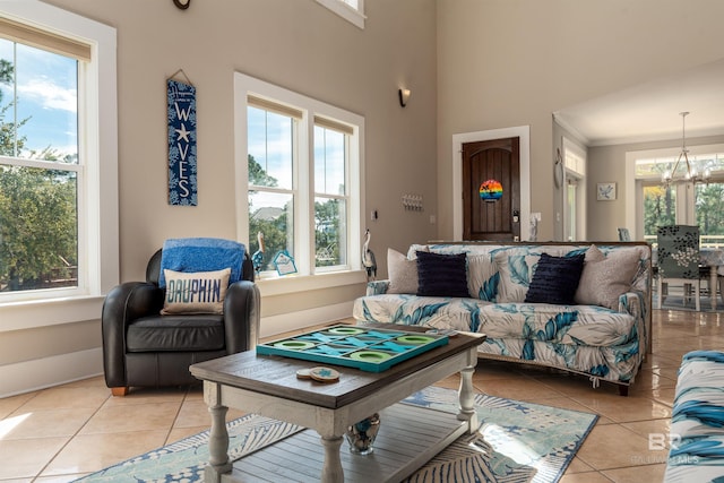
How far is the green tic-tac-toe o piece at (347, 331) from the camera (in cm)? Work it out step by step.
Endpoints: (328, 331), (364, 331)
Real span ≈ 16.1 cm
Span in the image = 364 - 328 = 36 px
Focal length ≈ 510 px
Distance = focal length * real span / span in the image = 510 * 16.1 / 36 = 228.1 cm
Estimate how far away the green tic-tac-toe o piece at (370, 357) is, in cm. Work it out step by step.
Endpoints: (350, 354), (390, 358)
Real span ≈ 14.1 cm
Span in the image = sqrt((390 - 350)^2 + (358 - 354)^2) = 40 px
Distance = focal length * real span / span in the image = 510 * 14.1 / 40 = 179.8 cm
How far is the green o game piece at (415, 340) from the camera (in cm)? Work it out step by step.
Endpoints: (398, 337), (434, 340)
Real span ≈ 14.8 cm
Span in the image = sqrt((434 - 398)^2 + (340 - 337)^2) = 36 px
Distance = focal length * real span / span in the image = 510 * 14.8 / 36 = 209.7 cm
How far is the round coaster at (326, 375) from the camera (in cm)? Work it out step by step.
Endpoints: (309, 373), (340, 376)
Real span ≈ 9.9 cm
Span in the image = sqrt((340 - 309)^2 + (376 - 373)^2) = 31 px
Distance = focal length * real span / span in the image = 510 * 9.9 / 31 = 162.9 cm
